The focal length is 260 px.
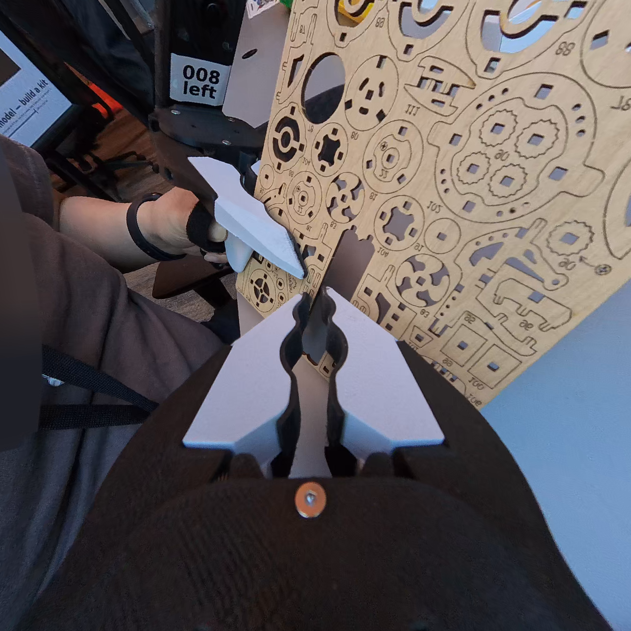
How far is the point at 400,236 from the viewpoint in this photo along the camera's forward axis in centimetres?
11.2

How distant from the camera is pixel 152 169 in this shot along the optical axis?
2.149m

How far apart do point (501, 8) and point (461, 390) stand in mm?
126

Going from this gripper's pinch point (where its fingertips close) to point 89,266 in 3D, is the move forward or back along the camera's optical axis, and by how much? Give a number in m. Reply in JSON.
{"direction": "forward", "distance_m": 0.086}

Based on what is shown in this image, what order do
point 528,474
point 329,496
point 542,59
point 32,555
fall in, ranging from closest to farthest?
point 329,496
point 542,59
point 528,474
point 32,555

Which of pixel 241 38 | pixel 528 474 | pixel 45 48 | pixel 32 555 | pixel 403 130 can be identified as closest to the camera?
pixel 403 130

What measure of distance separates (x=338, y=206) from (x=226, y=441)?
0.359ft

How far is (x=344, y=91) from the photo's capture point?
4.37 inches

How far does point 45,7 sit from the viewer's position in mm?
670

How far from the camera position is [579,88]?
2.79 inches

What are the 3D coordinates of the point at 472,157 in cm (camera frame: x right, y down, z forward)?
(5.3, -5.3, 9.0)

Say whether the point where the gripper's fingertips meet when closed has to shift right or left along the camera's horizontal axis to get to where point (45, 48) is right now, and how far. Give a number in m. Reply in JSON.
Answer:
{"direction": "left", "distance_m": 0.689}

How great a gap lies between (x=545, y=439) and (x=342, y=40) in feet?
0.649

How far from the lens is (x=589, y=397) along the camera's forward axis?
0.418 feet

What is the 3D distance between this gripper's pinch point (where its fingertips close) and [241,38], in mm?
786

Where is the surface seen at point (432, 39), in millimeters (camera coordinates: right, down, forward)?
(39, -92, 89)

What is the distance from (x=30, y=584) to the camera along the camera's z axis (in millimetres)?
153

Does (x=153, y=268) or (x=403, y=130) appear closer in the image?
(x=403, y=130)

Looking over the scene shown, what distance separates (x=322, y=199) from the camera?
0.133 meters

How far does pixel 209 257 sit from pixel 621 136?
249 mm

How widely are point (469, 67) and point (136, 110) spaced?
1.099 metres

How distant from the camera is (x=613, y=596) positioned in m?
0.100

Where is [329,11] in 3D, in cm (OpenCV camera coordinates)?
(0.6, -12.5, 10.9)

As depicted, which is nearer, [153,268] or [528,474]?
[528,474]

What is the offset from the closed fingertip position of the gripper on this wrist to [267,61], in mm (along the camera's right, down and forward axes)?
(-87, -448, 328)

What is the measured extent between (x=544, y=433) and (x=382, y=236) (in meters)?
0.123

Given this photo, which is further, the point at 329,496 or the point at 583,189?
the point at 583,189
